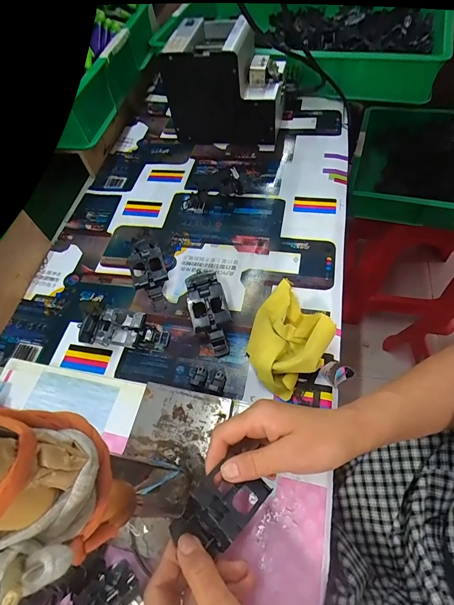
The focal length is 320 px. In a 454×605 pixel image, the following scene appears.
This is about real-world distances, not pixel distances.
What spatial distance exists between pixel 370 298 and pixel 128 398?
89.9cm

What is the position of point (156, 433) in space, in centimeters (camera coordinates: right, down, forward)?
(-7.4, 13.8, 33.8)

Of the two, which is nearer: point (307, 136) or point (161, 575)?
point (161, 575)

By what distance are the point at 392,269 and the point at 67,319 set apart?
1.219 metres

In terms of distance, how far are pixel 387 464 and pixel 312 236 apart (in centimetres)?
30.6

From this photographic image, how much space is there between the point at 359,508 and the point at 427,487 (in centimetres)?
8.4

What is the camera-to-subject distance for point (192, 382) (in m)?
0.361

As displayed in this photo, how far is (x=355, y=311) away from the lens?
109.9cm

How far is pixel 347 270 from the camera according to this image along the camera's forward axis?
1335 millimetres

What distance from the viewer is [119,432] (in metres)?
0.350

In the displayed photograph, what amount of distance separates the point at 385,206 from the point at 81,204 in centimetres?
64.0

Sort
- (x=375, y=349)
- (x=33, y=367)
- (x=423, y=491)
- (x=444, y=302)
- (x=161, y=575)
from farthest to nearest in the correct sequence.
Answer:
(x=375, y=349) → (x=444, y=302) → (x=33, y=367) → (x=423, y=491) → (x=161, y=575)

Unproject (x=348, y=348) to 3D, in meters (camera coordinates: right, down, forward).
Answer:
(0.423, 0.159, 1.119)

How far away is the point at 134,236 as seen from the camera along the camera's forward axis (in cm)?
49.4

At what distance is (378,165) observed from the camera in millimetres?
834

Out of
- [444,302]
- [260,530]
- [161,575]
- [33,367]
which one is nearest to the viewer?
[161,575]

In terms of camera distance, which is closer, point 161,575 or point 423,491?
point 161,575

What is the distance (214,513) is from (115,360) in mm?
212

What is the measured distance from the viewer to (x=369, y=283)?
1353 millimetres

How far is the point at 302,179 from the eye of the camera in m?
0.514

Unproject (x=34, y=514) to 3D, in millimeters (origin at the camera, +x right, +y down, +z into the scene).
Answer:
(-68, 75, 115)

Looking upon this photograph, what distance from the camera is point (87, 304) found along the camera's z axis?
0.445 metres
